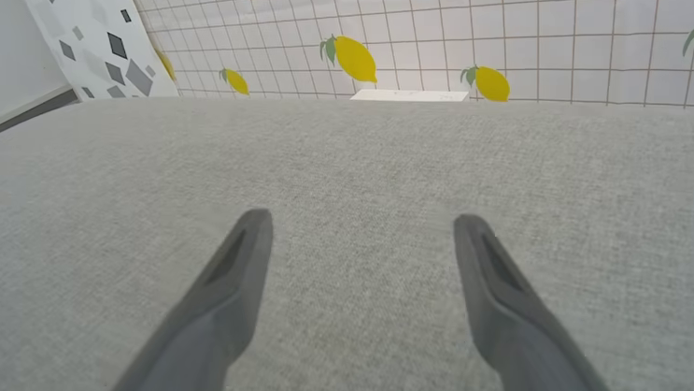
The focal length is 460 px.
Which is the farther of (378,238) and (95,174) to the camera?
(95,174)

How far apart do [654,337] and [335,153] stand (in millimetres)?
157

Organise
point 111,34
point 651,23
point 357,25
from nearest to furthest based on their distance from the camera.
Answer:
1. point 651,23
2. point 357,25
3. point 111,34

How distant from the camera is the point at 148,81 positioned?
1209mm

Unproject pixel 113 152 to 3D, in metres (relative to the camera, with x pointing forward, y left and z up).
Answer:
(0.313, 0.159, 0.029)

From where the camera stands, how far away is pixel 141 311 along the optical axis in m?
0.160

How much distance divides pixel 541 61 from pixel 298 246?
0.629m

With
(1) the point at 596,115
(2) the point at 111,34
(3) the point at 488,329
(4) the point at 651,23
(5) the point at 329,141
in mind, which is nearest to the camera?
(3) the point at 488,329

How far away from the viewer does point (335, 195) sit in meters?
0.198

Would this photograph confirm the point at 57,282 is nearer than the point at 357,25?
Yes

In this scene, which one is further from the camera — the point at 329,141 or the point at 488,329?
the point at 329,141

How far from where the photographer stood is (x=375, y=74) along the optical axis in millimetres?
843

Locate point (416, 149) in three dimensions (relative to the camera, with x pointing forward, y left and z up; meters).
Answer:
(0.222, -0.034, 0.022)

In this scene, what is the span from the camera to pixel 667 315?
0.385 feet

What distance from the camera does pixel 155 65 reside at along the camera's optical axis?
1.158 meters

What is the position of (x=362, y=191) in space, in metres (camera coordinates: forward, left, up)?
(0.197, -0.007, 0.002)

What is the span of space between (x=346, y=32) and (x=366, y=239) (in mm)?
722

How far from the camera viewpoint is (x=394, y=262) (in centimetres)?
15.5

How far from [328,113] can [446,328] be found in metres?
0.186

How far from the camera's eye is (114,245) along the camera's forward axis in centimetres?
20.4

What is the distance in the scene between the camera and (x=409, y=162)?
0.211 metres

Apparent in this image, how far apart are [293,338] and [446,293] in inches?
1.86

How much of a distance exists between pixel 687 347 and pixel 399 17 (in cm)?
72.4
